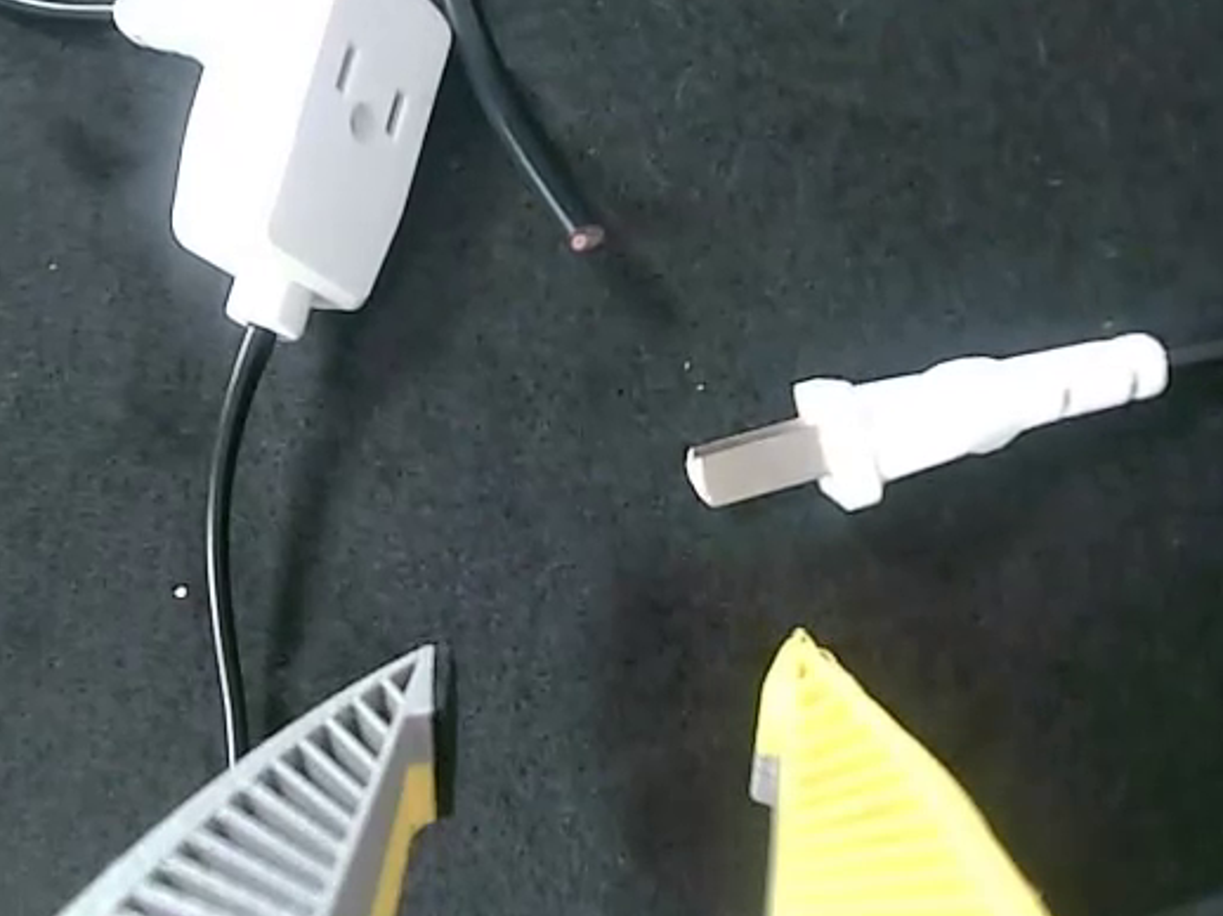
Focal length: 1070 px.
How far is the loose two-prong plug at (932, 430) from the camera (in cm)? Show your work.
Physical size: about 5.7 cm
Edge pixels: (685, 466), (1155, 398)
Size in the image = sqrt((1155 - 685)^2 + (466 - 398)^2) = 475 px
Distance = focal length * physical size / size in the image = 1070 * 5.7 / 475 = 12.8 cm
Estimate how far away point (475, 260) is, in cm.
16.6
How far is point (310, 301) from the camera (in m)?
0.161
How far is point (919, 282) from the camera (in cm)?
14.3
